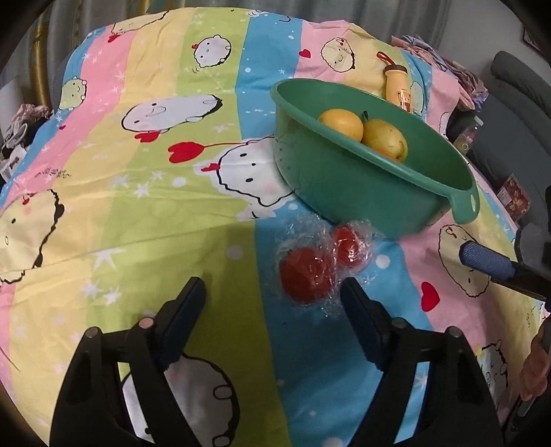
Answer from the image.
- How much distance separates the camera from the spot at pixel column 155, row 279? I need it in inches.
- 4.6 inches
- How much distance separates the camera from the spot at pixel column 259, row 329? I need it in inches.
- 4.3 inches
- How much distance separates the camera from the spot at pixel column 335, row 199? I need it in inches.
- 5.3 inches
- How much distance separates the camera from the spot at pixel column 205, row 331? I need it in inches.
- 4.1 inches
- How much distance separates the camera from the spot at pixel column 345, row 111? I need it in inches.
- 8.5 inches
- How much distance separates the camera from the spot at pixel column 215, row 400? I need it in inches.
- 3.1 inches
